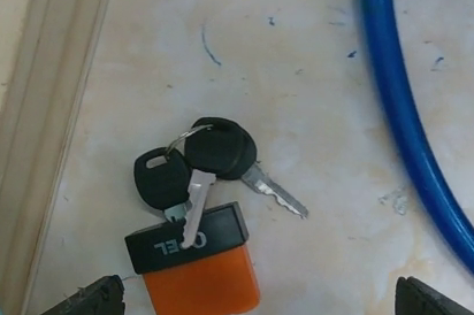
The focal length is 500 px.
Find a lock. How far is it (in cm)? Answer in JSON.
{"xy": [201, 281], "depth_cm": 19.2}
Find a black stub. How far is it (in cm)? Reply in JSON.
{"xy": [154, 244], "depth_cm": 18.9}
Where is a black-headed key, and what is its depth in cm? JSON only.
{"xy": [221, 148], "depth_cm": 19.2}
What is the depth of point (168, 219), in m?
0.199
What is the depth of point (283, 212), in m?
0.208
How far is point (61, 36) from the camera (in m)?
0.183
